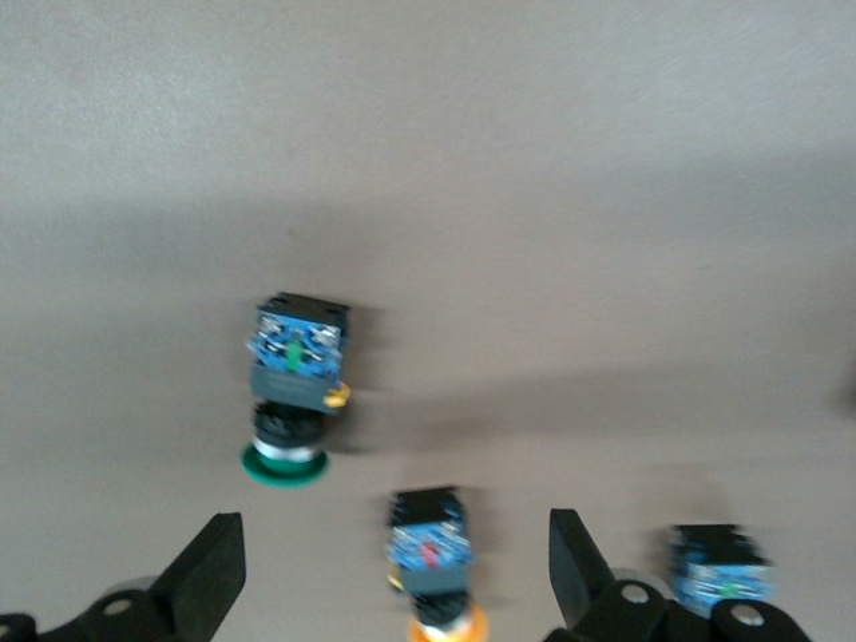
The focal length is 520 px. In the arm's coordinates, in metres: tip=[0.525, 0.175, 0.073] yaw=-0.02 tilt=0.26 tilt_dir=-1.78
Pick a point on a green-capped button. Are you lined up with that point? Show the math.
Green-capped button: at (296, 388)
Going straight down, the gripper lands at: (418, 400)
Gap right in the image: about -0.047 m
Gap up in the image: about 0.020 m
Image right, in the arm's axes = (cos(yaw), sin(yaw)) = (cos(-0.02), sin(-0.02)) = (1.000, -0.020)
Image up, in the arm's axes = (-sin(yaw), cos(yaw)) = (0.020, 1.000)
Move = gap right * image right + gap up * image up = -0.047 * (1.000, -0.020) + 0.020 * (0.020, 1.000) = (-0.047, 0.021) m
New position = tip + move = (0.525, 0.175) + (-0.047, 0.021) = (0.478, 0.196) m
Distance to move = sqrt((-0.047)^2 + 0.021^2) = 0.051 m
Lined up (within 0.02 m)? 0.051 >= 0.02, so no
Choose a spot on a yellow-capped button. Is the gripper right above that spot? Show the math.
Yellow-capped button: at (431, 554)
Going straight down, the gripper lands at: (418, 400)
Gap right in the image: about 0.006 m
Gap up in the image: about -0.064 m
Image right, in the arm's axes = (cos(yaw), sin(yaw)) = (cos(-0.02), sin(-0.02)) = (1.000, -0.020)
Image up, in the arm's axes = (-sin(yaw), cos(yaw)) = (0.020, 1.000)
Move = gap right * image right + gap up * image up = 0.006 * (1.000, -0.020) + (-0.064) * (0.020, 1.000) = (0.005, -0.064) m
New position = tip + move = (0.525, 0.175) + (0.005, -0.064) = (0.530, 0.111) m
Distance to move = sqrt(0.005^2 + (-0.064)^2) = 0.064 m
Lined up (within 0.02 m)? 0.064 >= 0.02, so no
